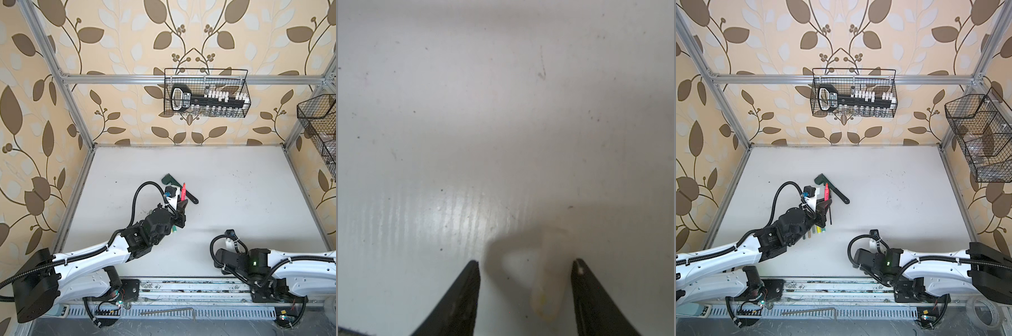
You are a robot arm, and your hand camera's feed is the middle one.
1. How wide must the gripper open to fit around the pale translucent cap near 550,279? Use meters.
Just about 0.017 m.
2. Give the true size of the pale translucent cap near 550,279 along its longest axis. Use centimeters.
My estimate is 4.7 cm.
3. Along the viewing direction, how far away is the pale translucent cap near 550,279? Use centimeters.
Around 9.8 cm.
